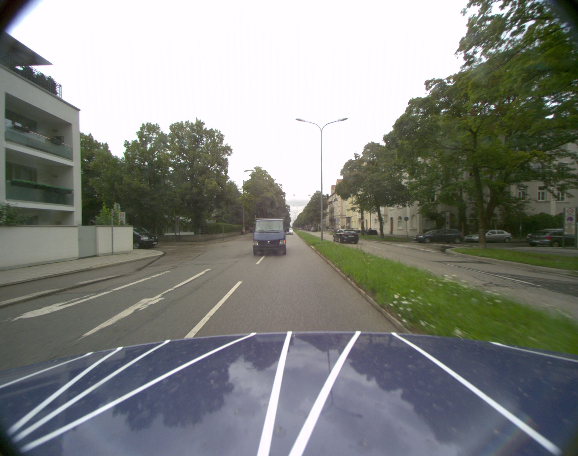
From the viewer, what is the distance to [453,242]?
19.7m

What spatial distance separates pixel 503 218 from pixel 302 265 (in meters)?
31.4

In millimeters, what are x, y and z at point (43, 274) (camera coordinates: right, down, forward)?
(-9155, 1652, 7523)

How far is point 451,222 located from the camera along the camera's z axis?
26492 mm

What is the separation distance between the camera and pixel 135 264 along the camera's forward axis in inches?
417

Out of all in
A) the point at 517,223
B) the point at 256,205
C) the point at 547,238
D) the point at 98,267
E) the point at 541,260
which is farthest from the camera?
the point at 256,205

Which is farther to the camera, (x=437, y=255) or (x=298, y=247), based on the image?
(x=298, y=247)

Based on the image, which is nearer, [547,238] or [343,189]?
[547,238]

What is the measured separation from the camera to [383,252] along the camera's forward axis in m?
14.0

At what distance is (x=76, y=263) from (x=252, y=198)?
24031 mm

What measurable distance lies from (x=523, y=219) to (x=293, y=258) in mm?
30728

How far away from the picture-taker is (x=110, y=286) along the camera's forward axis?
662 cm

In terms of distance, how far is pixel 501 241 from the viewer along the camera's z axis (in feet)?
71.3

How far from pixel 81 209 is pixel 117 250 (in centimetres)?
444

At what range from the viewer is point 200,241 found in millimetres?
23518

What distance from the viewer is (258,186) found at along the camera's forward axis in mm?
33094

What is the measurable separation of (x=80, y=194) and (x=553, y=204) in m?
52.2

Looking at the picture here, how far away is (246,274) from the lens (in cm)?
736

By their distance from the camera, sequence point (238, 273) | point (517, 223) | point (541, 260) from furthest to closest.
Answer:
point (517, 223) > point (541, 260) > point (238, 273)

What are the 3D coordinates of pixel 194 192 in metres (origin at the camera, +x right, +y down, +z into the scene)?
(-9.72, -3.86, 20.56)

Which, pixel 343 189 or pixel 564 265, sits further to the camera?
pixel 343 189

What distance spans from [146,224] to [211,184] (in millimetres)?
10902

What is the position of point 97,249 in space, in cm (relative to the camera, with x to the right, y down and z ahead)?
(-1046, 104, 1104)
